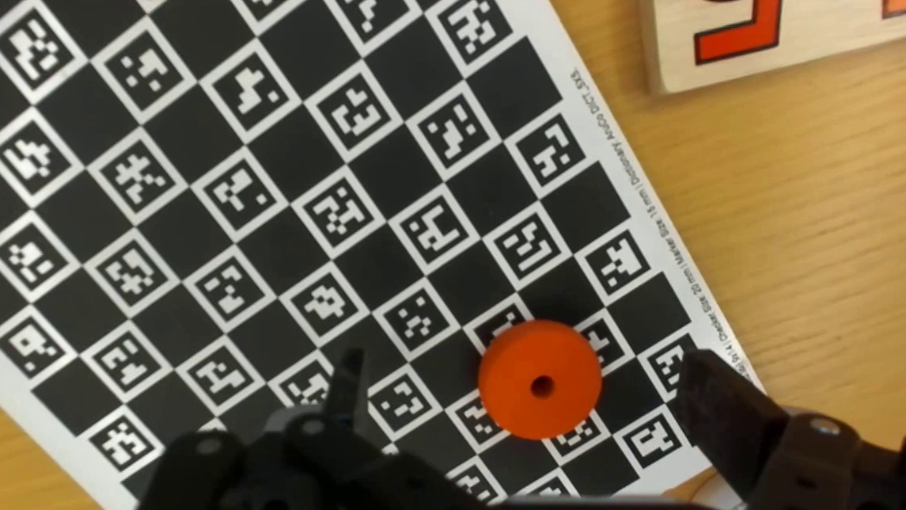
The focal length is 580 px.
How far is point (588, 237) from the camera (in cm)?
17.2
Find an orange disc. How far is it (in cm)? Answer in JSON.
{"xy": [541, 377], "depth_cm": 18.0}
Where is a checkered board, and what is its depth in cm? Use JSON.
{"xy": [239, 187], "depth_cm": 16.4}
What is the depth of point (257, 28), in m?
0.15
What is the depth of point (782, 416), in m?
0.12
